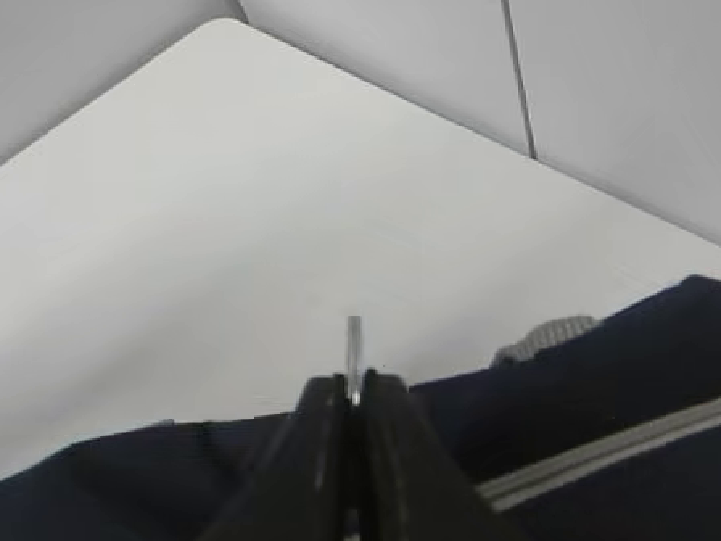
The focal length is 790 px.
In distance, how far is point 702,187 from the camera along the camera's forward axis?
40.5 centimetres

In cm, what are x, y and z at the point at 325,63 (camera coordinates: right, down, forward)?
(-3.0, -17.8, 67.7)

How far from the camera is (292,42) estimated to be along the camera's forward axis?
743 mm

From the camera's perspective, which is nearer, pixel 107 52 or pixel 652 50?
pixel 652 50

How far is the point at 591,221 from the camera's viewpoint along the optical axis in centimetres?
46.0

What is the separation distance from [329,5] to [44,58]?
0.932ft

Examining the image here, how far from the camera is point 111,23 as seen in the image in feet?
2.46

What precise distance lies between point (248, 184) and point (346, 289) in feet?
0.50

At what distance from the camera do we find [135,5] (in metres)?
0.75

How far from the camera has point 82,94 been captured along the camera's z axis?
76.3 centimetres

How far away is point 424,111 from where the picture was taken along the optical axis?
0.58m

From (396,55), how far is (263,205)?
0.15 metres

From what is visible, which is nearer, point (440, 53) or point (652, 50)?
point (652, 50)

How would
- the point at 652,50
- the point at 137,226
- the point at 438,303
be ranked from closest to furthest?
the point at 652,50, the point at 438,303, the point at 137,226

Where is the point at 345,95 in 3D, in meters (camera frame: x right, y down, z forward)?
(-0.012, -0.141, 0.634)

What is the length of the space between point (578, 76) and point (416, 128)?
169mm

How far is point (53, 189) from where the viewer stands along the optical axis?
692mm

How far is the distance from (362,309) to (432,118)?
175 mm

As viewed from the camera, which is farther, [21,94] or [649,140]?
[21,94]

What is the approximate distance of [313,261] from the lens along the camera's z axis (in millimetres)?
521

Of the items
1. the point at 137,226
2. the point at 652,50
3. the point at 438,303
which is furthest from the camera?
the point at 137,226

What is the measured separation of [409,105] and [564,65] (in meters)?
0.18

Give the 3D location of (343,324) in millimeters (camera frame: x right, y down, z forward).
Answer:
(-10, 33, 476)
